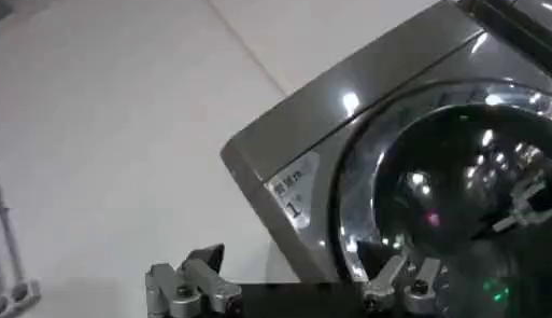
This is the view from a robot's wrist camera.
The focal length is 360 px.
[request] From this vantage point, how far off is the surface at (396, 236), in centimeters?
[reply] ~65.3 centimeters
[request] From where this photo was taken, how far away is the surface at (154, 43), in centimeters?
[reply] ~184.3 centimeters
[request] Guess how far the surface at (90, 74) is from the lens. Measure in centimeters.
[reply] ~180.7 centimeters
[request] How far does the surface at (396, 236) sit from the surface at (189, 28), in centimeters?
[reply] ~160.7 centimeters
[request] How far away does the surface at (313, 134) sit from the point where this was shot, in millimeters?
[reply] ~726 millimeters
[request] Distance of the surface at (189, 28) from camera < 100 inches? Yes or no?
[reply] yes
